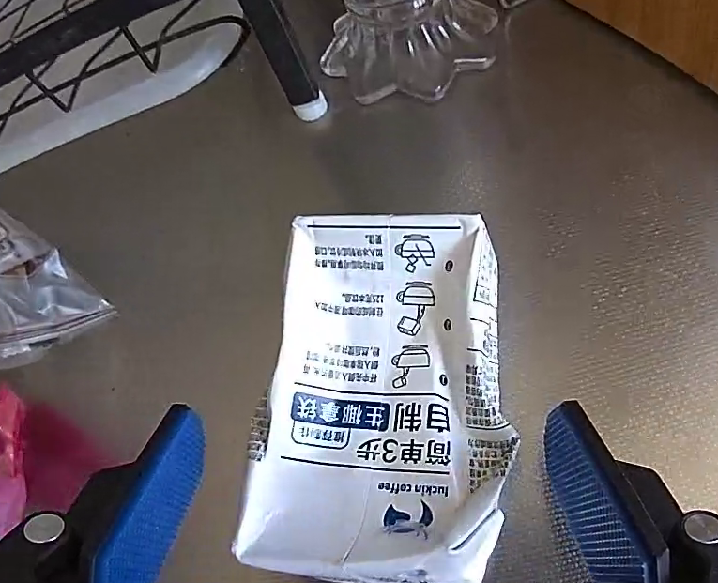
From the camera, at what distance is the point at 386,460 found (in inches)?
4.69

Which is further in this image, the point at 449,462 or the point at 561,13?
the point at 561,13

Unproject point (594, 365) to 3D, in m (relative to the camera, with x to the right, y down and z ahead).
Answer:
(0.059, 0.019, 0.137)

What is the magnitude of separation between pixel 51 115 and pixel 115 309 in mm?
82

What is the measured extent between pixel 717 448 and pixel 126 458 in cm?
16.3

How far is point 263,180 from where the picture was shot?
0.192 m

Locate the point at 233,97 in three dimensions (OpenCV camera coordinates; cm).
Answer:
(-5.0, -7.6, 21.6)

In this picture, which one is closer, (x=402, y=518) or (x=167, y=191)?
(x=402, y=518)

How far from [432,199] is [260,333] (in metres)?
0.065

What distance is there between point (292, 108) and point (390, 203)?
2.39 inches

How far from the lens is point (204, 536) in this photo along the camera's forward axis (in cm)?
14.2

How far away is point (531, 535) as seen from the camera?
0.123 metres

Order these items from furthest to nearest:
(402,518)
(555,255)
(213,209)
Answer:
(213,209)
(555,255)
(402,518)

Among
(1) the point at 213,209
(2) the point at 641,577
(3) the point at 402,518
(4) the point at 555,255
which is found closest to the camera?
(2) the point at 641,577

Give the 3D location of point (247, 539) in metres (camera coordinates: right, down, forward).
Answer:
(-0.023, 0.052, 0.112)

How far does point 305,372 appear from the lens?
130 millimetres

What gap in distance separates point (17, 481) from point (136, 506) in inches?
3.98

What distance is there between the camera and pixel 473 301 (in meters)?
0.125

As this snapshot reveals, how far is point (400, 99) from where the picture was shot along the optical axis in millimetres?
193

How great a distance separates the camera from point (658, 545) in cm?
6.8

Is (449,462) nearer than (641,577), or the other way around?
(641,577)

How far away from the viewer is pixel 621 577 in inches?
2.85

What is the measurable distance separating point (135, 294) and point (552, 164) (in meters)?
0.141
